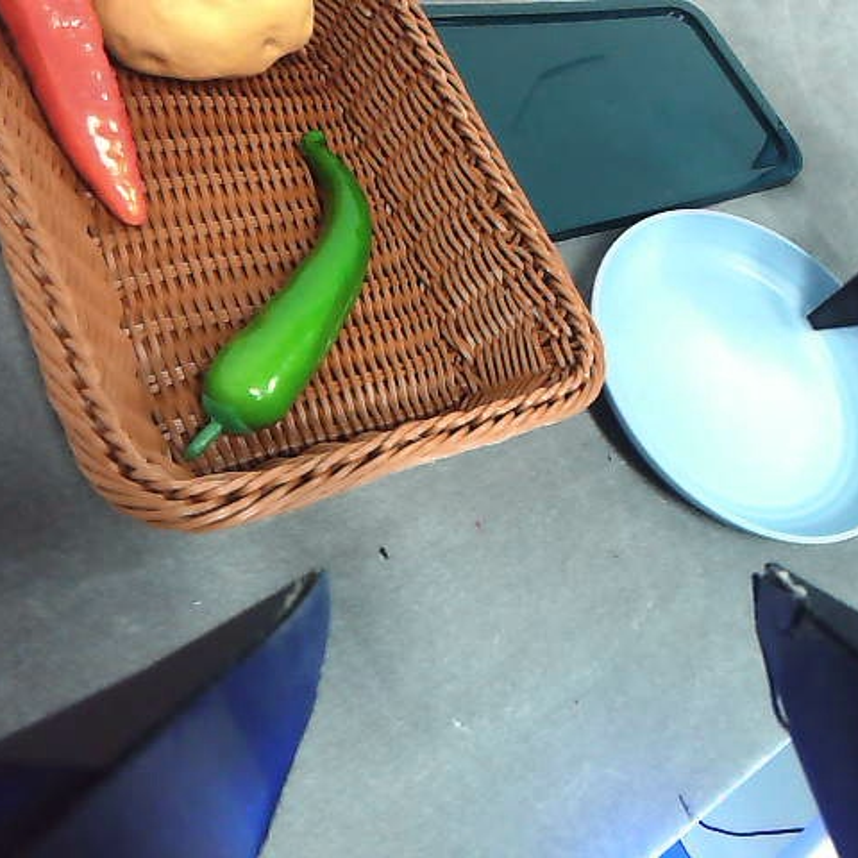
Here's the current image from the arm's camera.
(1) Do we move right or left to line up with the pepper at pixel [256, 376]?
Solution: Left
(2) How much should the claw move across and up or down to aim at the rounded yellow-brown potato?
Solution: Left 14.5 centimeters and up 10.5 centimeters
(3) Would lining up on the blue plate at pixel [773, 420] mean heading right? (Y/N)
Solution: Y
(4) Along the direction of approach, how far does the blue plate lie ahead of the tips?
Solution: 30.0 centimeters
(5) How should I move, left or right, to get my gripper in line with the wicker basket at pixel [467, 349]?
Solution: Left
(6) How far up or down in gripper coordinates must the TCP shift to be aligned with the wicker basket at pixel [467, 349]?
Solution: Down 2.2 centimeters
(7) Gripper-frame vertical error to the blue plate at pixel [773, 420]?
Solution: Down 7.8 centimeters
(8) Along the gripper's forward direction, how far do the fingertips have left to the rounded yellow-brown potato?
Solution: 25.5 centimeters
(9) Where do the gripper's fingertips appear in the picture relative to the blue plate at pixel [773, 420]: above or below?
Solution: Below
